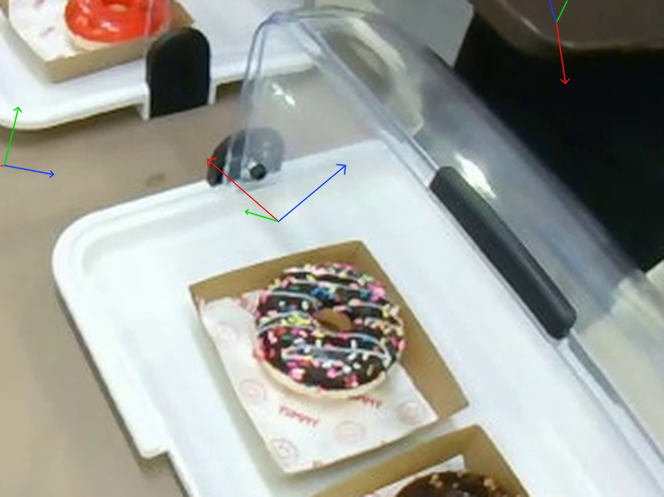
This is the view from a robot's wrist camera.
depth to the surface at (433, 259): 59.3 cm.
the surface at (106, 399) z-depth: 47.5 cm.
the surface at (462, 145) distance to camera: 40.4 cm.
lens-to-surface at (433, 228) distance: 61.3 cm.
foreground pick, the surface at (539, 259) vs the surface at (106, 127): The surface at (539, 259).
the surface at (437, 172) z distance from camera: 36.4 cm.
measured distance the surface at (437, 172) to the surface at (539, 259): 5.9 cm.
